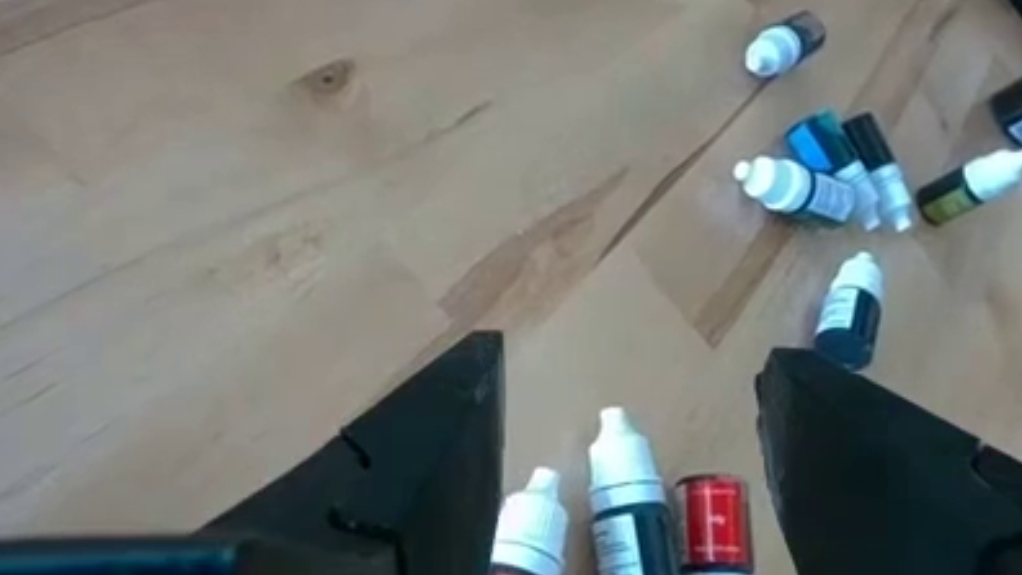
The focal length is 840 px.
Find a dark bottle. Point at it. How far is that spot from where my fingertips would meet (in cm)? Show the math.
Where the fingertips would meet: at (641, 378), depth ≈ 11.0 cm
Dark bottle: at (628, 491), depth ≈ 21.0 cm
Forward = object depth - fingertip depth = 21.0 - 11.0 = 10.0 cm
Right of the fingertips ≈ 0.6 cm
Down from the fingertips ≈ 4.6 cm
Straight-line distance = √(forward² + right² + down²) = √(10.0² + 0.6² + 4.6²) = 11.0 cm
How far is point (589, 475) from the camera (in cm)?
22.7
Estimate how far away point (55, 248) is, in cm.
17.4
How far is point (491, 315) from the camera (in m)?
0.232
